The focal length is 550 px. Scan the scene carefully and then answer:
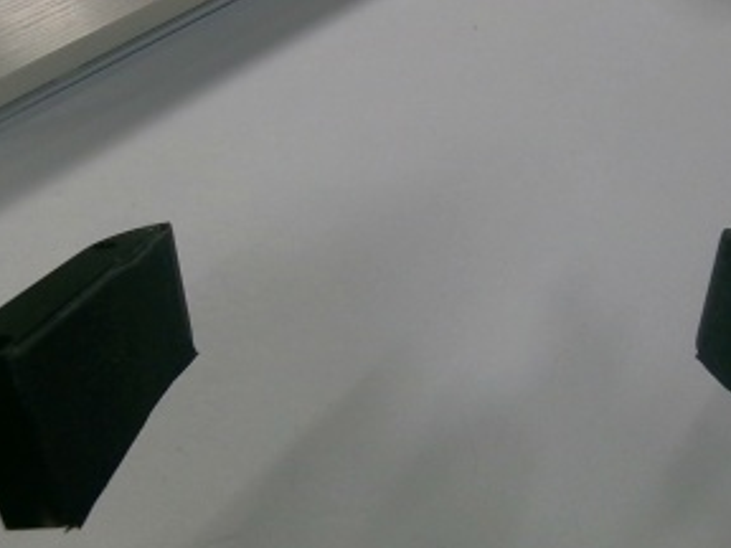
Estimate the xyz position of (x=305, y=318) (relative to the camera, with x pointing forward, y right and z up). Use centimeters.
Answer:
(15.0, -1.6, -1.2)

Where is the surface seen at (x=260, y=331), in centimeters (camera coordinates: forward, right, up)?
(15.0, -2.8, -1.5)

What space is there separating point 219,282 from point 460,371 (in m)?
0.07

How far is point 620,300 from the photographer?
143mm

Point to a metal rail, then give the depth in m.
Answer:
(59, 34), 0.217 m

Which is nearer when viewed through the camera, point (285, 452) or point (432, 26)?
point (285, 452)

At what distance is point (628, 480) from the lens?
0.12 meters

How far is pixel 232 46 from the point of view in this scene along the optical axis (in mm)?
227

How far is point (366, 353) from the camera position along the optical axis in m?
0.14

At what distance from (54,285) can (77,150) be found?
14.4cm

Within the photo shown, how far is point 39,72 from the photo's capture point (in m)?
0.21

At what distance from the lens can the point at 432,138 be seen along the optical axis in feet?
0.61

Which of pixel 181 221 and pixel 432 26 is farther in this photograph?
pixel 432 26

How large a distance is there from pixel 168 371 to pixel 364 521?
5.8 centimetres

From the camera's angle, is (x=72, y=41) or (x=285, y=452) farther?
(x=72, y=41)

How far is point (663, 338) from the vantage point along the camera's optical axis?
0.444ft

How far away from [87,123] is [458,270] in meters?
0.15

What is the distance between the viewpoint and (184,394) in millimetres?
142
